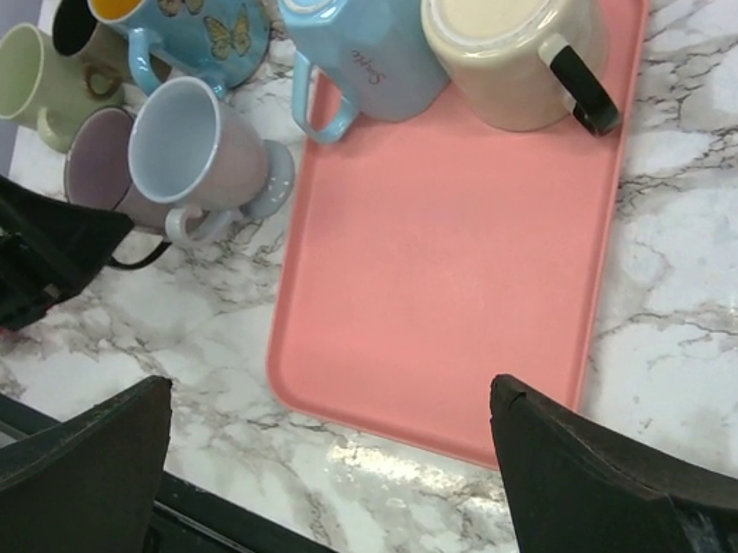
1. find the forward offset of the pink tray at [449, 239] from the fingertips along the gripper's axis
(in cm)
~19.2 centimeters
2. how much left or right till im lined up with the butterfly mug at [201, 23]
(in cm)
Left by 10.1 centimeters
3. what's the side-to-side gap from the fingers to the pink tray
(in cm)
Right by 7.2 centimeters
4. How much approach distance remains between the fingertips and the butterfly mug at [201, 23]? (in cm)
~34.2 centimeters
